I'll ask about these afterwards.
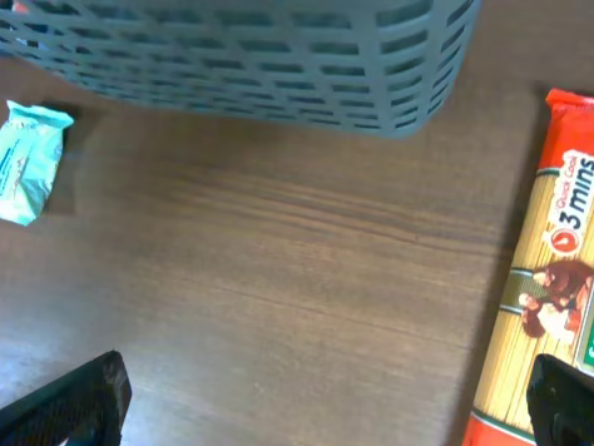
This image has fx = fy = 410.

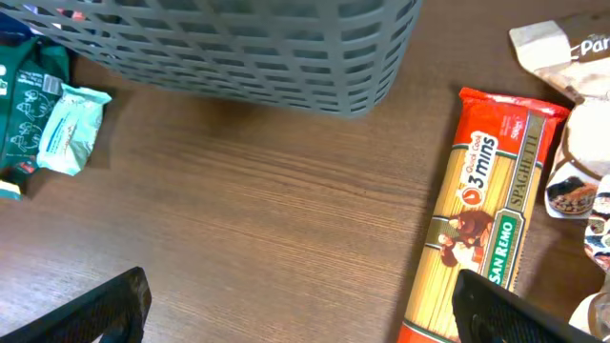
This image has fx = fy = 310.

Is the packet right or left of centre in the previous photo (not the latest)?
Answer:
left
